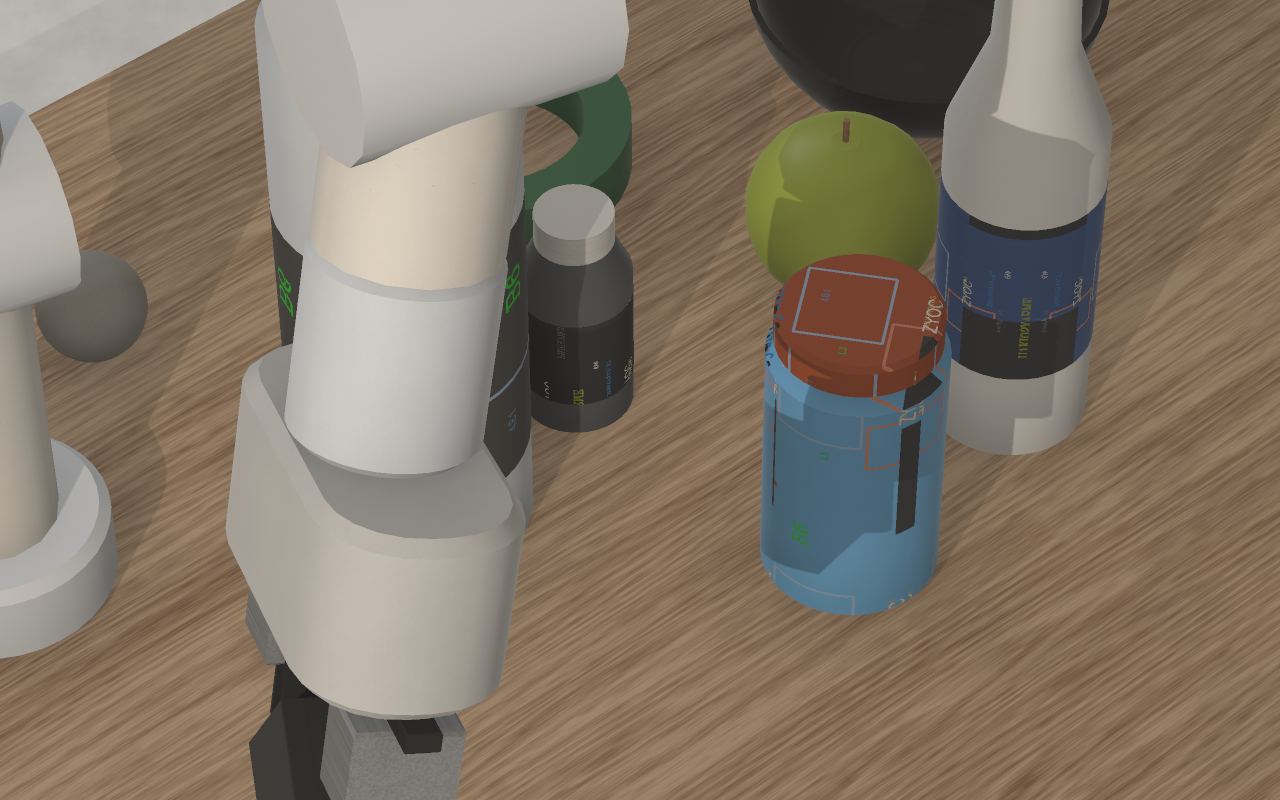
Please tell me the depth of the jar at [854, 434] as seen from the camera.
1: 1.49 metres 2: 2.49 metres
1
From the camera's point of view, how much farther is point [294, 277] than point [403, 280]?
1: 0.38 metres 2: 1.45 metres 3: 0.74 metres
1
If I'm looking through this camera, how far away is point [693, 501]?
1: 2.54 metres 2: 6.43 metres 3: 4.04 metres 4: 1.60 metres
4
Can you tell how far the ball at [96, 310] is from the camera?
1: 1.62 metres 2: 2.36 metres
1
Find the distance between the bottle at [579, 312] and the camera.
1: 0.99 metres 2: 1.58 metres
2
